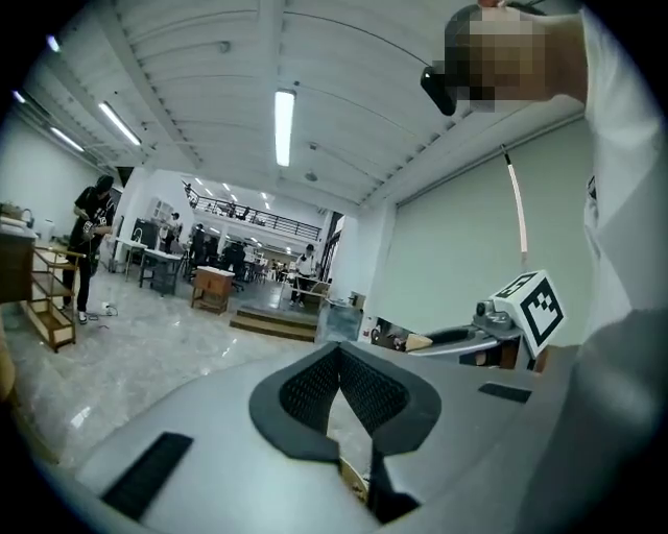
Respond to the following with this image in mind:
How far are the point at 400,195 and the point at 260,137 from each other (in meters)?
2.290

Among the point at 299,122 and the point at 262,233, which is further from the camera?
the point at 262,233

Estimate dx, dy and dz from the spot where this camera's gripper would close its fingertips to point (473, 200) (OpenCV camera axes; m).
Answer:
(1.332, -0.685, 1.069)

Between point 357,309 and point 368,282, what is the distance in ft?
1.507

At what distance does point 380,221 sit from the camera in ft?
8.128

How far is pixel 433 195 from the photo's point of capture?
1.715 meters

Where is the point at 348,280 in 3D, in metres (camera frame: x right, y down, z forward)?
(0.256, 0.291, 3.134)

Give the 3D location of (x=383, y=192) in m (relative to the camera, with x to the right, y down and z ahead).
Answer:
(0.790, -1.202, 2.390)

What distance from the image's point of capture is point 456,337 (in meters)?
0.167

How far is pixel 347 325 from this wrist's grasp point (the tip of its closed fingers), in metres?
2.201

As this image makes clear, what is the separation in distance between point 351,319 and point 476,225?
1873mm

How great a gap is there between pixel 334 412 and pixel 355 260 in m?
2.449

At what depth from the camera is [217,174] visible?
2.700 m

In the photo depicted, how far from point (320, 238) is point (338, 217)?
0.886 m

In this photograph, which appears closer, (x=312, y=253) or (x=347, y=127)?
(x=347, y=127)

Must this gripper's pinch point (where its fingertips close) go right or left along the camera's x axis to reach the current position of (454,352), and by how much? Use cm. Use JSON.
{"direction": "right", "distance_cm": 11.1}

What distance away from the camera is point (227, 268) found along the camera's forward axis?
3275 mm

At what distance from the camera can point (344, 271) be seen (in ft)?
11.185

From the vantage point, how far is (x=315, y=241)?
486.1 centimetres

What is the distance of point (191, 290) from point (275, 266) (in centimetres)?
253.1

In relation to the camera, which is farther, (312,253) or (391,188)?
(312,253)

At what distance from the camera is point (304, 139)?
5.984ft

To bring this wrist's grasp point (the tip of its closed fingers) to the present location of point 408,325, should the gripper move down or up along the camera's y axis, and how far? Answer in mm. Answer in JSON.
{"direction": "down", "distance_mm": 640}

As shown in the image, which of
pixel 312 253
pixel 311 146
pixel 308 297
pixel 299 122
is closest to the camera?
pixel 299 122

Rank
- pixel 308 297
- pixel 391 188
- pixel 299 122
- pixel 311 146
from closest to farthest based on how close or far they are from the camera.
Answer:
pixel 299 122 < pixel 311 146 < pixel 391 188 < pixel 308 297

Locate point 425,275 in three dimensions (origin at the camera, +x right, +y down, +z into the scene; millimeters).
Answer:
(1005, 116, 1622)

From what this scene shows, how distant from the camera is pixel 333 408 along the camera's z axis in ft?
3.631
